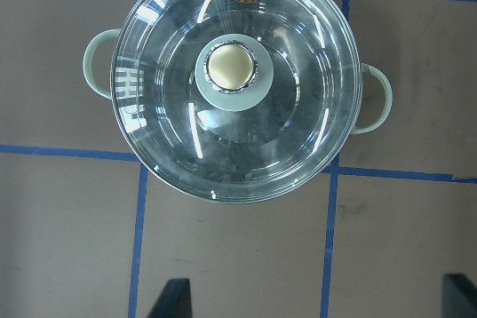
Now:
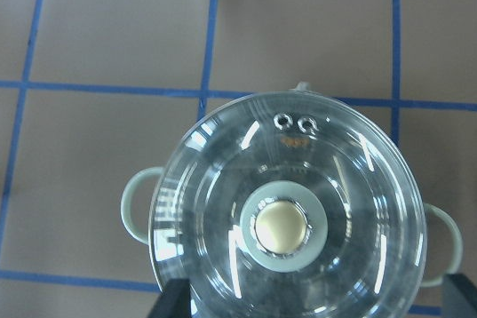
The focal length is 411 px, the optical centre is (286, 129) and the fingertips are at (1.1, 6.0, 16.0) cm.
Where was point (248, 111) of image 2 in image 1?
out of view
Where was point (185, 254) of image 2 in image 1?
[143, 104]
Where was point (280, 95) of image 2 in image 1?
out of view
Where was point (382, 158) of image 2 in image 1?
[325, 19]
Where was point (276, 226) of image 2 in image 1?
[227, 65]
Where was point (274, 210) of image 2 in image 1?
[225, 50]
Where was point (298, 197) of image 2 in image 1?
[248, 43]
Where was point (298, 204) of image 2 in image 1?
[246, 48]
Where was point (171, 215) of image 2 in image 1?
[131, 66]
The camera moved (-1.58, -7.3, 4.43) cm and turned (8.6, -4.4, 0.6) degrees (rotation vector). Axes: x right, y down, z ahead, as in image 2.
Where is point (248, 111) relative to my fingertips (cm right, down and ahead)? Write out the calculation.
Same point in image 1: out of view, so can't triangulate
Estimated depth ≈ 40.0 cm
Right of the camera = (x - centre x) × depth / focal length = (248 - 286) × 40.0 / 411 = -3.7 cm
Down from the camera = (y - centre y) × depth / focal length = (111 - 129) × 40.0 / 411 = -1.8 cm
From the fingertips = (right, down, depth) - fingertips = (-3.7, -1.8, 40.0) - (1.1, 6.0, 16.0) = (-4.8, -7.8, 24.0) cm
Would the fingertips close on that exact spot? no
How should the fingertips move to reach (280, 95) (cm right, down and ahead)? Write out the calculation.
Same point in image 1: out of view, so can't triangulate
Estimated depth ≈ 38.9 cm
Right of the camera = (x - centre x) × depth / focal length = (280 - 286) × 38.9 / 411 = -0.6 cm
Down from the camera = (y - centre y) × depth / focal length = (95 - 129) × 38.9 / 411 = -3.2 cm
From the fingertips = (right, down, depth) - fingertips = (-0.6, -3.2, 38.9) - (1.1, 6.0, 16.0) = (-1.7, -9.2, 22.9) cm
Would the fingertips close on that exact spot? no
